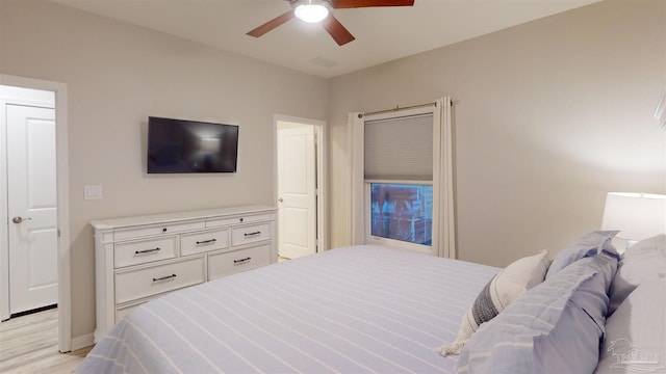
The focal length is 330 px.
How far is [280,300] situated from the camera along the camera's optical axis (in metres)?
1.55

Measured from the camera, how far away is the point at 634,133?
2373 millimetres

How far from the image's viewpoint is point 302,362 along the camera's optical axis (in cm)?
106

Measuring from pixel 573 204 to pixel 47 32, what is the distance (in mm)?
4294

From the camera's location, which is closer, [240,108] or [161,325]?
[161,325]

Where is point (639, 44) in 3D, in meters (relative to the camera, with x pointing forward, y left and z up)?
(2.35, -2.21, 1.03)

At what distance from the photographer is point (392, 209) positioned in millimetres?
4133

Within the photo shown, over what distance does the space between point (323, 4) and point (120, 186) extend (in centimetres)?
224

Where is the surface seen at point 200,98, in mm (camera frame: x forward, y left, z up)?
(3281, 1338, 897)

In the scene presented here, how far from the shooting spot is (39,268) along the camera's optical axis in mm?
3217

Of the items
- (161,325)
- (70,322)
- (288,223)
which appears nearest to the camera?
(161,325)

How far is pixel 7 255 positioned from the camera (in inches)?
119

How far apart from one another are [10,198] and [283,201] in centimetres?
303

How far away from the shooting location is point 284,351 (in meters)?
1.12

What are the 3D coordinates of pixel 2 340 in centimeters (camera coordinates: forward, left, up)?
(263, 267, -124)

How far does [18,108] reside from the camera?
304 cm

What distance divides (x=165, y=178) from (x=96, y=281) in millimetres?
1017

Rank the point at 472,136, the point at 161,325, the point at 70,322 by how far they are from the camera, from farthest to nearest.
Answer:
the point at 472,136
the point at 70,322
the point at 161,325

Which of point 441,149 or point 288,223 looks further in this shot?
point 288,223

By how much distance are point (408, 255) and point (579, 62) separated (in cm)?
206

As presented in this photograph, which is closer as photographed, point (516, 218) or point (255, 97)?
point (516, 218)

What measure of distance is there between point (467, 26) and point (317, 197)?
2.72 metres

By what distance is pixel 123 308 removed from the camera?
2.45m
